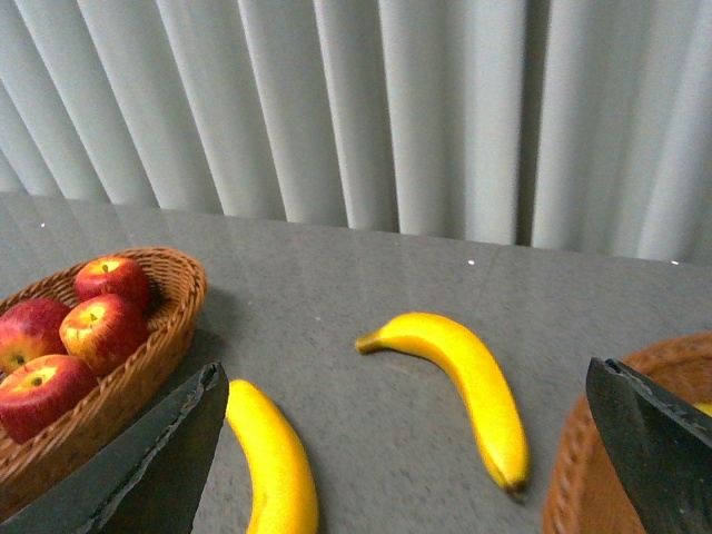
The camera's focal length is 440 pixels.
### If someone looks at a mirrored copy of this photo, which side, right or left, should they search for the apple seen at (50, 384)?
right

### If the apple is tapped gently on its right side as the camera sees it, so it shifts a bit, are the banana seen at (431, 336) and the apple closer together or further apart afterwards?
further apart

